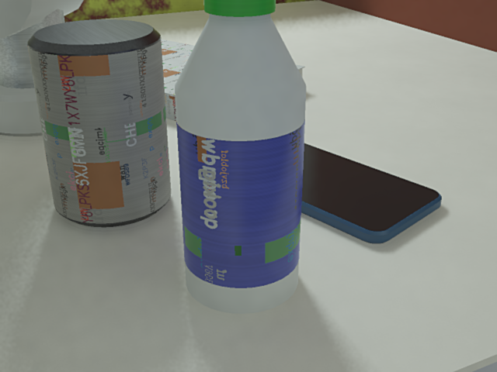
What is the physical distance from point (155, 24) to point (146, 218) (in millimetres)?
583

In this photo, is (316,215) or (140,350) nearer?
(140,350)

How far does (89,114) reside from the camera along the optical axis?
32.6 cm

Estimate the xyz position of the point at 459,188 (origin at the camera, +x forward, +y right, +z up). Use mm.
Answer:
(408, 142, -2)

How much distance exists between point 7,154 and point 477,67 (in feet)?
1.650

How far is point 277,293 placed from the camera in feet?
0.955

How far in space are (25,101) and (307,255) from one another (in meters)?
0.274

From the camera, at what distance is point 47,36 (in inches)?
13.05

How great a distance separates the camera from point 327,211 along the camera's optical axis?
362mm

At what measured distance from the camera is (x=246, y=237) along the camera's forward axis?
270 millimetres

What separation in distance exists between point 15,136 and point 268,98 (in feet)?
1.043

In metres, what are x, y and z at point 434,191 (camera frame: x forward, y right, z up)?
(0.387, 0.119, -0.003)

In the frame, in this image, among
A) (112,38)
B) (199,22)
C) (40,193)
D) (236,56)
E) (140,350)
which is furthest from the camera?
(199,22)

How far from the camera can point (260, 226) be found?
26.9 cm

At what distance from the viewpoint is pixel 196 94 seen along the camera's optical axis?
9.79 inches

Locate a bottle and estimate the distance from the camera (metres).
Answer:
(241, 160), 0.253 metres

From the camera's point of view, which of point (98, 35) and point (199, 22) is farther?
point (199, 22)

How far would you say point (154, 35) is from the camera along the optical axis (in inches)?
13.41
